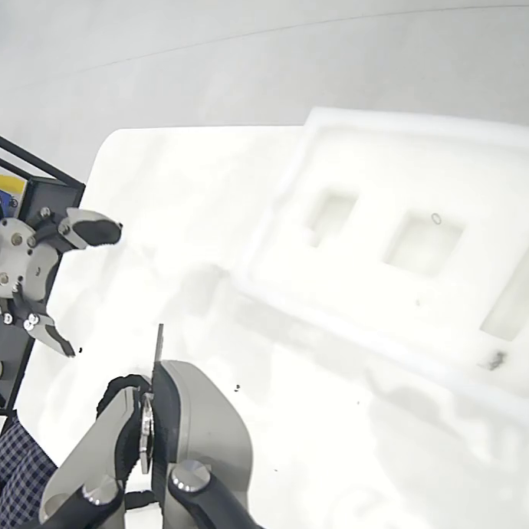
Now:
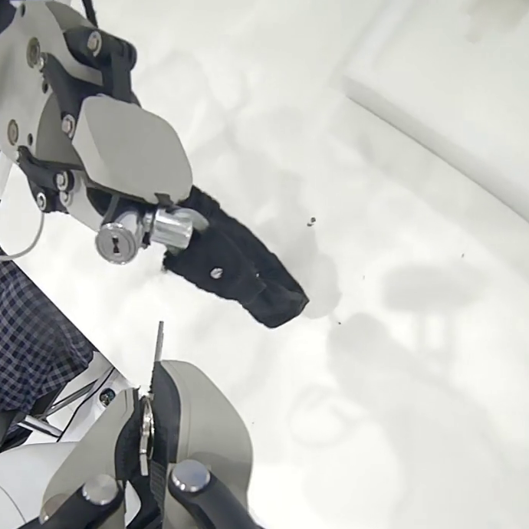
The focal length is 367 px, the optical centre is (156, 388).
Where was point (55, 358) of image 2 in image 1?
hidden
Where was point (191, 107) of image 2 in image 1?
[145, 313]
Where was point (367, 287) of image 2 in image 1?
[290, 437]
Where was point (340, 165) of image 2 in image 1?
[250, 344]
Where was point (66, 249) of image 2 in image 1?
[66, 422]
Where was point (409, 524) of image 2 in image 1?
out of view
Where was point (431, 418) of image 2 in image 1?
out of view
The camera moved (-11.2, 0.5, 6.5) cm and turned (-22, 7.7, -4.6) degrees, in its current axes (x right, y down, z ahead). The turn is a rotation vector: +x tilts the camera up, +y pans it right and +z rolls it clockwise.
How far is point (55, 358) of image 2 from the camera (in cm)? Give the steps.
Match in image 1: hidden, so can't triangulate
Depth by eye ≈ 78.7 cm
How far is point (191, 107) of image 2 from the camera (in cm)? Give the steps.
Match in image 1: (145, 313)
Lens distortion: too large to triangulate
Depth by eye ≈ 41.3 cm
